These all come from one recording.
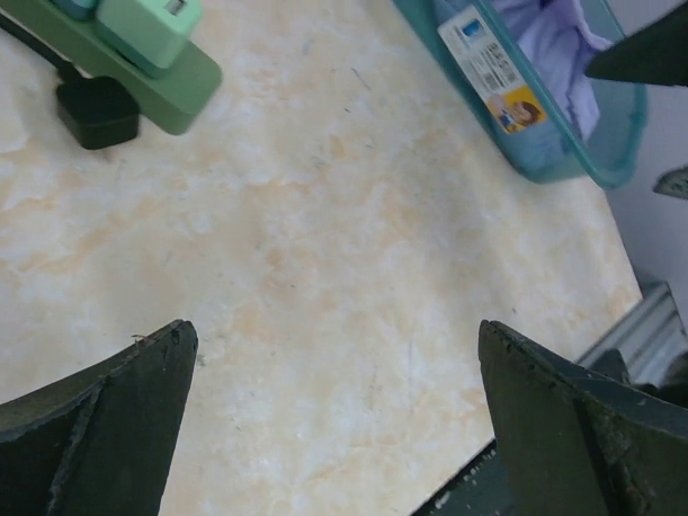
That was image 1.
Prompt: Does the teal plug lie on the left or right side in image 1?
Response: Left.

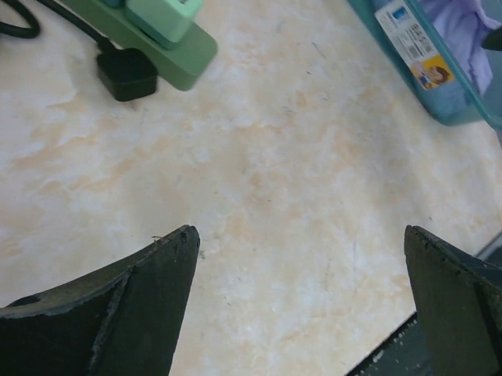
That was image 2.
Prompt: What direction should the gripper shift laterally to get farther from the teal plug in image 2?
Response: Right.

